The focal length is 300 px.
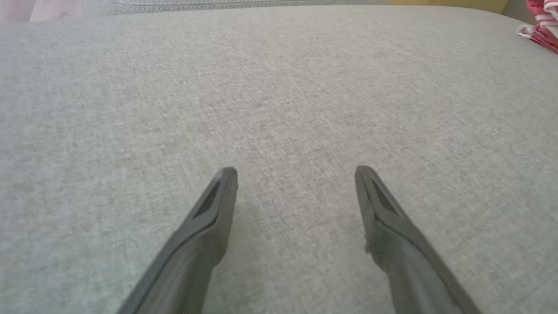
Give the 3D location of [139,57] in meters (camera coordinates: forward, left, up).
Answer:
(0.181, 0.083, 0.059)

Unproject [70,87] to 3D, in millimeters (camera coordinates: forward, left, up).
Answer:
(152, 104, 35)

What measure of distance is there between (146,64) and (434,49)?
219 mm

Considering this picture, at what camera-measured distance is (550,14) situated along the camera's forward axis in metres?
0.29

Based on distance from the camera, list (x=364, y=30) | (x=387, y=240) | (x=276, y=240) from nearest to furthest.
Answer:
(x=387, y=240) → (x=276, y=240) → (x=364, y=30)

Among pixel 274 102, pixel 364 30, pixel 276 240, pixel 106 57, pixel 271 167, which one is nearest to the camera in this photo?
pixel 276 240

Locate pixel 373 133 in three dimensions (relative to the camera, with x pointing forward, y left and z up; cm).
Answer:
(14.5, -4.7, 1.2)

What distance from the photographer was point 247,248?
0.10 metres

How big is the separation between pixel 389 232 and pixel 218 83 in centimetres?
12.2

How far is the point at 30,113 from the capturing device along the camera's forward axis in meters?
0.14

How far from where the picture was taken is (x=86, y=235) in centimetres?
9.6

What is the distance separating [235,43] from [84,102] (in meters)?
0.10

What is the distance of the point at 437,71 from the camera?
0.20 meters

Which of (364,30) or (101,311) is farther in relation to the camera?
(364,30)

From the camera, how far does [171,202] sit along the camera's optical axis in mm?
107

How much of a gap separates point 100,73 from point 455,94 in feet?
0.69

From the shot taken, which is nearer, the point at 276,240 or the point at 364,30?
the point at 276,240

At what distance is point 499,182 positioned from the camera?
0.432 ft

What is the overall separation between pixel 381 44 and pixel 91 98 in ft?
0.66

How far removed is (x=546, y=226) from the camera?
11.8cm

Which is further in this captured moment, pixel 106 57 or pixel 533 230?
pixel 106 57

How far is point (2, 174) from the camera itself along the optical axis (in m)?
0.11

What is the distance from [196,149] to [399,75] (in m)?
0.14
